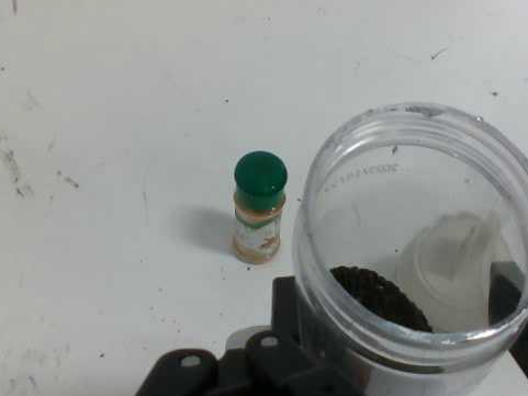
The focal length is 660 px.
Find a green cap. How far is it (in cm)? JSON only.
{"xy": [259, 172], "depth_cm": 44.8}
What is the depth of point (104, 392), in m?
0.465
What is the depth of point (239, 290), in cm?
51.3
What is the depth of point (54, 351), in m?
0.477
